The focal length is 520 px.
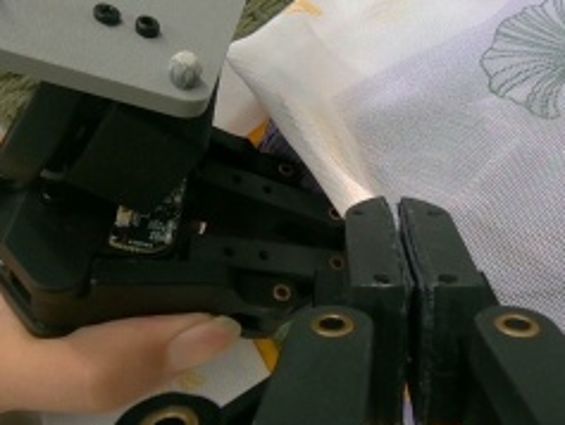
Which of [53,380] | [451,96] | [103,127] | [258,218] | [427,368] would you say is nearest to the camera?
[427,368]

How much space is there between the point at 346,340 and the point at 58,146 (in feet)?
0.248

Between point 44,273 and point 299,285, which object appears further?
point 299,285

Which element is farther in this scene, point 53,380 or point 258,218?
point 258,218

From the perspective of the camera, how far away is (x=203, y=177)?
0.518 ft

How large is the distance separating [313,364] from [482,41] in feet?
0.774

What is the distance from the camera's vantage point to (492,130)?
0.210 meters

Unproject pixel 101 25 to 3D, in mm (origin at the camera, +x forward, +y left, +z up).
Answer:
(94, 31, 33)

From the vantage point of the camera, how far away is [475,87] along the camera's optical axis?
0.230 m

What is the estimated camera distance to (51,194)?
0.130 meters

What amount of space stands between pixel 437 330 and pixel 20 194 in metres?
0.103

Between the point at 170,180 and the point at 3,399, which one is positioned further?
the point at 3,399

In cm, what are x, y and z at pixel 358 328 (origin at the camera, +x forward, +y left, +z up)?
(6.9, -1.0, -1.6)

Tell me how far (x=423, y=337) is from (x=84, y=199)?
0.091 metres

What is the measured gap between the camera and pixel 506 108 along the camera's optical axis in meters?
0.216

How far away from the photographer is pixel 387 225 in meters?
0.094

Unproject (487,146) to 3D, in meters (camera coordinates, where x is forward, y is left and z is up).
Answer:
(0.206, -0.085, 0.027)

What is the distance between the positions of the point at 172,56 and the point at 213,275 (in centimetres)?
6.2

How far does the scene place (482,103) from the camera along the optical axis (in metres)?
0.222

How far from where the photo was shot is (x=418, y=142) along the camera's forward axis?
218 mm

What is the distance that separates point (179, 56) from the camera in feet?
0.290

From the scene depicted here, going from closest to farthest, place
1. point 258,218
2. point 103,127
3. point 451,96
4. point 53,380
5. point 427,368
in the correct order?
point 427,368 → point 103,127 → point 53,380 → point 258,218 → point 451,96

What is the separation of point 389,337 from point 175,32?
68 mm
